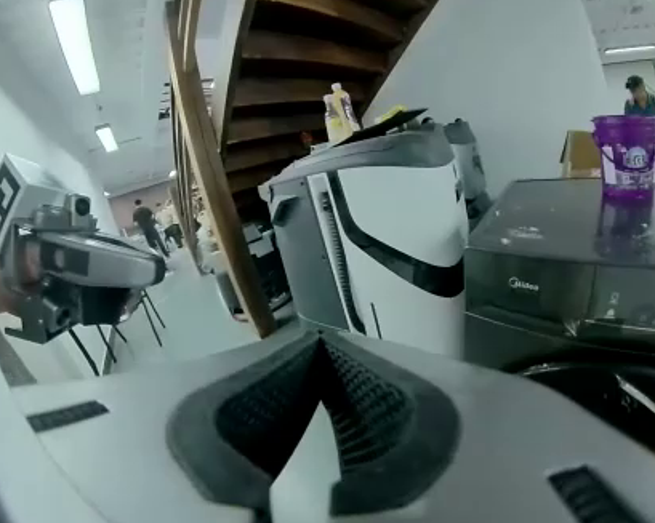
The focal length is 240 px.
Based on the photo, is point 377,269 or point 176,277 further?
point 176,277

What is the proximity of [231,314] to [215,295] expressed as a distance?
66.5cm

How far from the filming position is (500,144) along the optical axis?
1.266 metres

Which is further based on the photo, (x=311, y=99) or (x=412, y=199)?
(x=311, y=99)

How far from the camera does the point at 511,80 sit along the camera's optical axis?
102.7 cm

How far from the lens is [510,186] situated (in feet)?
2.068

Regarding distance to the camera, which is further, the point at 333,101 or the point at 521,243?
the point at 333,101

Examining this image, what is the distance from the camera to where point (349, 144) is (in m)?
0.665

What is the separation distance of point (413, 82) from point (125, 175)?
13.283ft

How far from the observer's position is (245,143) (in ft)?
4.821

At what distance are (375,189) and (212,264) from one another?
1.621 m

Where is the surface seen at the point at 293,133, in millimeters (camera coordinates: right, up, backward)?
(-253, 950, -1622)

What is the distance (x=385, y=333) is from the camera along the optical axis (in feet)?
2.639

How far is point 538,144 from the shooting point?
3.635ft

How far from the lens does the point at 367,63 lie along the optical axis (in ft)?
4.512

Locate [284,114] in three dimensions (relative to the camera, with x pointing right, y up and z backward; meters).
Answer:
(-0.311, 1.042, -1.499)

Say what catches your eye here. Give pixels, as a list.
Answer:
- purple cup (626, 160)

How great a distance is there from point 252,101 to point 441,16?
1.449 metres
